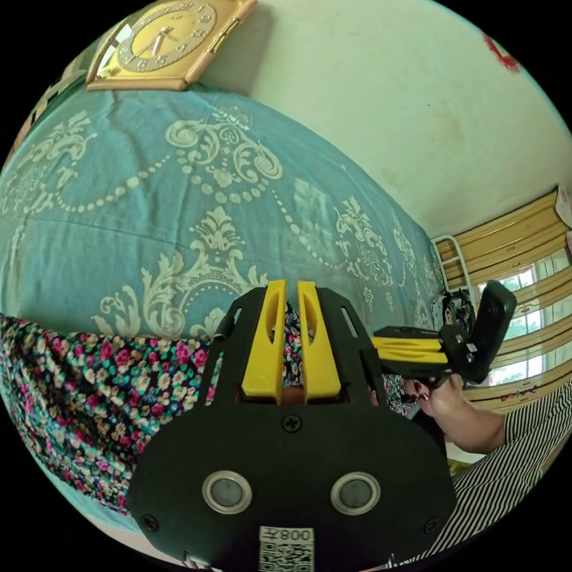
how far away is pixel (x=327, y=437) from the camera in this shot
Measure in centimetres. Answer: 4.2 cm
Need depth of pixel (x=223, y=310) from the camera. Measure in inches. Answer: 8.5 in
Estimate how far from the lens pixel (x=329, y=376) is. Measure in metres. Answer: 0.065 m
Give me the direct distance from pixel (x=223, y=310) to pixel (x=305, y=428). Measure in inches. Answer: 7.6 in
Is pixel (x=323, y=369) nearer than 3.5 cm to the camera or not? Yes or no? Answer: no
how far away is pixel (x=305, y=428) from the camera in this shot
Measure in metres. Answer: 0.044 m
